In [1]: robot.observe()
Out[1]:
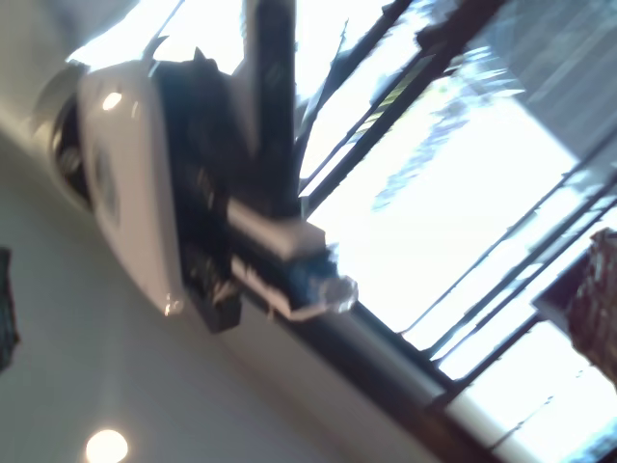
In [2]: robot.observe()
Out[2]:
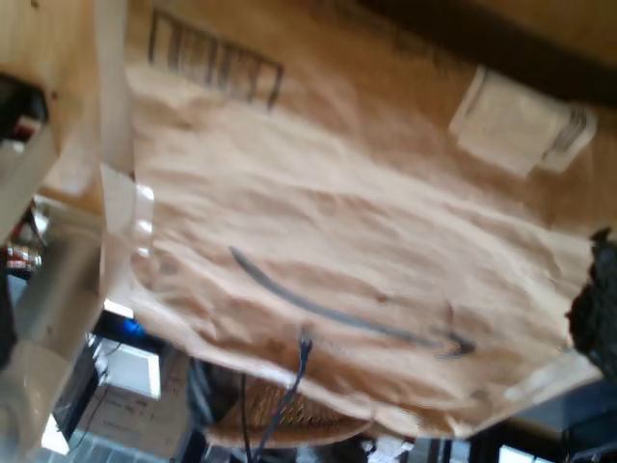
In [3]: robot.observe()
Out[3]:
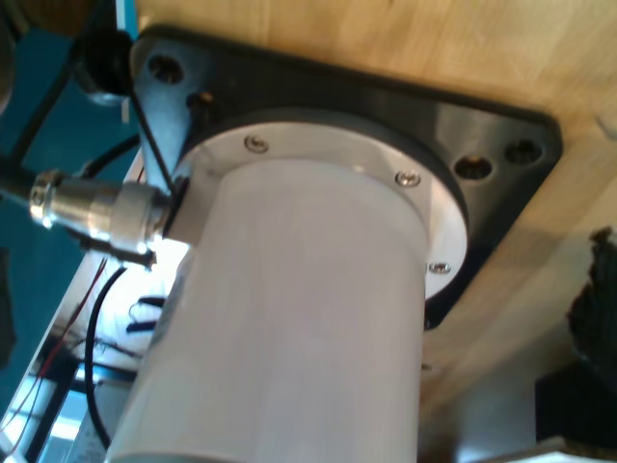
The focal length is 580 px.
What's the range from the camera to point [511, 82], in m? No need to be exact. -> around 0.2 metres
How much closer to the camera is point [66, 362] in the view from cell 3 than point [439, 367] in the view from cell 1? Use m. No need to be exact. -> 0.4 metres
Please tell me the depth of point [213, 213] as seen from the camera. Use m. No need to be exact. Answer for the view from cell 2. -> around 0.5 metres
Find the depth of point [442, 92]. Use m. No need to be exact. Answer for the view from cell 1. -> around 3.2 metres
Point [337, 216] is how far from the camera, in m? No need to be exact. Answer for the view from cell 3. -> around 0.2 metres
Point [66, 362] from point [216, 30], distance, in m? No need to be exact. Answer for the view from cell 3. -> around 2.7 metres
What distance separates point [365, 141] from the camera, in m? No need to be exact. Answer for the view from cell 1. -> around 2.7 metres
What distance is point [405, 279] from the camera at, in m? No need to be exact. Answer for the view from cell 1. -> around 3.0 metres
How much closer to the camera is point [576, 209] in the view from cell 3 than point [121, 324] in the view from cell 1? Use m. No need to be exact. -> 2.2 metres
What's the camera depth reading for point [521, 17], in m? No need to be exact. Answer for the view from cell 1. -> around 3.0 metres
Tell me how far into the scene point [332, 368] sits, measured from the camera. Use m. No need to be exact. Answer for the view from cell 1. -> around 2.7 metres
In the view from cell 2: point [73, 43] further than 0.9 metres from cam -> no
